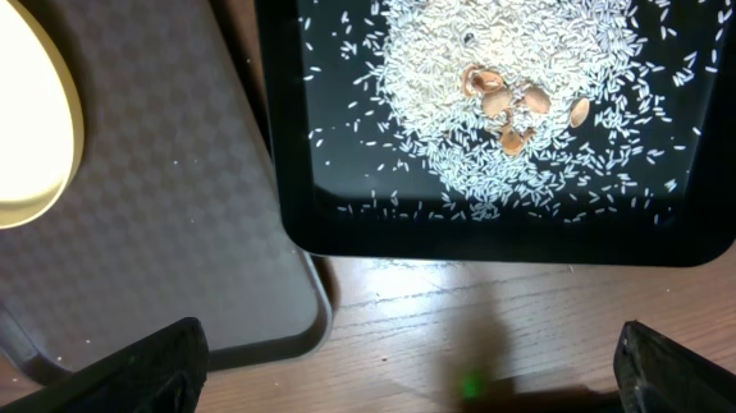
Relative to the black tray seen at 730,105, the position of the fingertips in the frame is lower.
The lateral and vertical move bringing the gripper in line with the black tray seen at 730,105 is 7.4 inches right and 1.0 inches up.
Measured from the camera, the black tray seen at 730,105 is 9.4 inches away.
